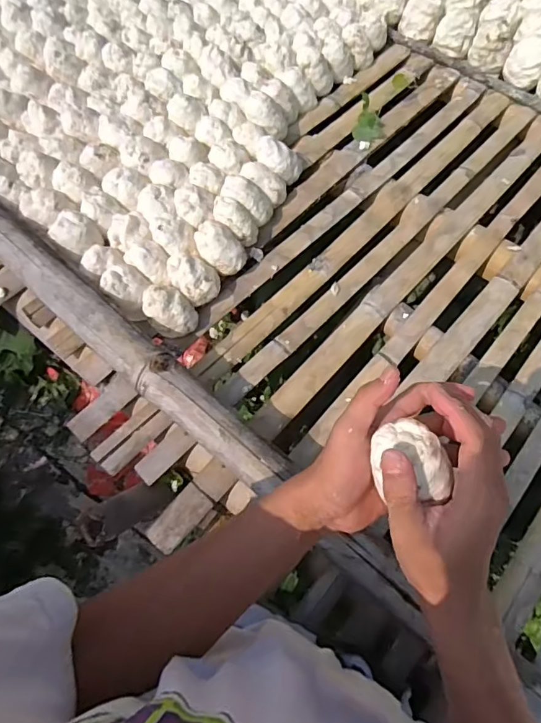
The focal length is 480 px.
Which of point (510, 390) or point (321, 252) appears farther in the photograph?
point (321, 252)

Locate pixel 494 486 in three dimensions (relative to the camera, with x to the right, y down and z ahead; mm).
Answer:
(158, 87, 335)

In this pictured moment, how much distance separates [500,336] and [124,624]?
63.0 centimetres

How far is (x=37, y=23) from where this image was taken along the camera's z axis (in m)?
0.92

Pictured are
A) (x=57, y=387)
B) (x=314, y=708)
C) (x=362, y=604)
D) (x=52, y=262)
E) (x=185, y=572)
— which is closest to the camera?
(x=314, y=708)

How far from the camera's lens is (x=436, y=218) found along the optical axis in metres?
0.84

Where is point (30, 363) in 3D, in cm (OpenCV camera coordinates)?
(-68.1, -0.1, 145.6)

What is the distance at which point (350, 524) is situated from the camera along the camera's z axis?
392 mm

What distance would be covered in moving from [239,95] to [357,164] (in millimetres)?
254

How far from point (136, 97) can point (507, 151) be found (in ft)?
2.39

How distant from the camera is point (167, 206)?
2.480 ft

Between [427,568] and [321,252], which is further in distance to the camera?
[321,252]

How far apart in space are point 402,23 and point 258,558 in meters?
1.16

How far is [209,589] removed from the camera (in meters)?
0.38

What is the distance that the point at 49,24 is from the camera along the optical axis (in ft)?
3.04

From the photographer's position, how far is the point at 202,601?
0.38m

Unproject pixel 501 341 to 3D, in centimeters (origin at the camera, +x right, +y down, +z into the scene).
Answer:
(36.5, -3.2, 72.6)

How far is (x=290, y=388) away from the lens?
0.69m

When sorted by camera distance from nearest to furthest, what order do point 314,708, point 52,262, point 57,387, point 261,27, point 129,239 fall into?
point 314,708 → point 52,262 → point 129,239 → point 261,27 → point 57,387

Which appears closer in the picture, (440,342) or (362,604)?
(362,604)

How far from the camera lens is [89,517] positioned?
23.36 inches

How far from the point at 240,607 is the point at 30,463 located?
1.24 metres

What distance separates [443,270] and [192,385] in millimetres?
499
